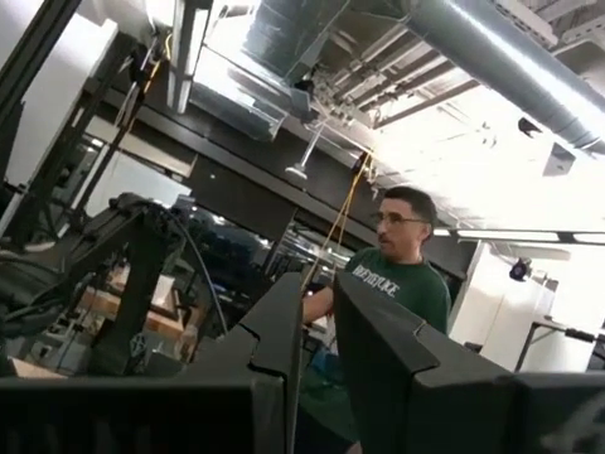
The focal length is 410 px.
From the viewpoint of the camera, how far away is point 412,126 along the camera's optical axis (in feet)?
12.206

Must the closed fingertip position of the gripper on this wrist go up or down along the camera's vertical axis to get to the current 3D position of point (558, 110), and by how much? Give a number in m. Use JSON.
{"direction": "up", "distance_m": 0.632}

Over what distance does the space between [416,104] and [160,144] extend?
2780 mm

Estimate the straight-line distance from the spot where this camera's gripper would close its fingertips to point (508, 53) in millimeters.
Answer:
2275

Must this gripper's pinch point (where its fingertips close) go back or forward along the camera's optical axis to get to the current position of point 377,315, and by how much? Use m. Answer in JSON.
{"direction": "back", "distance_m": 0.032}

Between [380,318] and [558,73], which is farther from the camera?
[558,73]

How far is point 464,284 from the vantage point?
495.3 centimetres

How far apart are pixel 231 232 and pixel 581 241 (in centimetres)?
330.7

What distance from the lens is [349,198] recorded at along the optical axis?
5.102 m

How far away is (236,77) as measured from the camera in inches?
145.35

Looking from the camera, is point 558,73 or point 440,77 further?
point 440,77

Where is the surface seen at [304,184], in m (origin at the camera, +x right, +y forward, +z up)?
(0.019, 4.970, 0.514)

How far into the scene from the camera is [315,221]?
16.408 feet

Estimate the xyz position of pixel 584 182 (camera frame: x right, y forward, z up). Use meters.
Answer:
(1.857, 2.730, 0.296)

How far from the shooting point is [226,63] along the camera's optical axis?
350.8 centimetres

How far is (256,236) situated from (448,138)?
232.6 centimetres

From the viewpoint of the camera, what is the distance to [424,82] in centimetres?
307.0

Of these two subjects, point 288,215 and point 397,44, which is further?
point 288,215

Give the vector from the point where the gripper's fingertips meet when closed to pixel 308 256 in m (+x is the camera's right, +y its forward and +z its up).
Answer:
(0.058, 4.847, -0.337)

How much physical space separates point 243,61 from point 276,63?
1.493 ft

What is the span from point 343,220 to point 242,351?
198.64 inches

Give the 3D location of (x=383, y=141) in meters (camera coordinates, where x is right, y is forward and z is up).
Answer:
(0.825, 4.183, 0.868)

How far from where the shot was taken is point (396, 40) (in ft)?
9.121

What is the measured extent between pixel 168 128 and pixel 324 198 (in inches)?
78.69

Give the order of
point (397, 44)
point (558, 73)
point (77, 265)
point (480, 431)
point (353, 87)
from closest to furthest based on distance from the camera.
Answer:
point (480, 431)
point (77, 265)
point (558, 73)
point (397, 44)
point (353, 87)

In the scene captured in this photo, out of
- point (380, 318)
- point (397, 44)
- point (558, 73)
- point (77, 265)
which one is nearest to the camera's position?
point (380, 318)

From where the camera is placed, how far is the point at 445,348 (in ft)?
0.216
